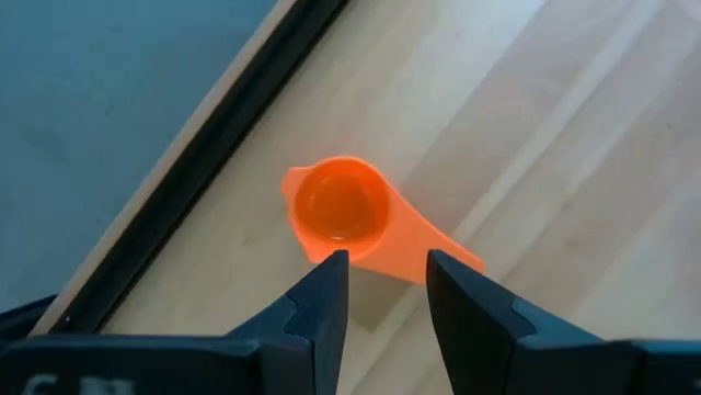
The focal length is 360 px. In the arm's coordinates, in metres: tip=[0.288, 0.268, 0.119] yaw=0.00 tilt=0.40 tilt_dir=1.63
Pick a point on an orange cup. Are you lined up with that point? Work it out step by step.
Orange cup: pixel (342, 209)
Where the gripper would land: (375, 240)
Error right in the picture ≈ -0.021 m
Error up in the picture ≈ 0.019 m
Picture right, in the arm's axes = (cos(yaw), sin(yaw)) = (cos(0.00), sin(0.00)) = (1.000, 0.000)
Picture up, in the arm's axes = (-sin(yaw), cos(yaw)) = (0.000, 1.000)
Move = error right × picture right + error up × picture up = -0.021 × (1.000, 0.000) + 0.019 × (0.000, 1.000) = (-0.021, 0.019) m
New position = tip + move = (0.288, 0.268) + (-0.021, 0.019) = (0.267, 0.287) m
Length of the move = √((-0.021)² + 0.019²) = 0.028 m
Lined up (within 0.02 m)? 0.028 ≥ 0.02, so no
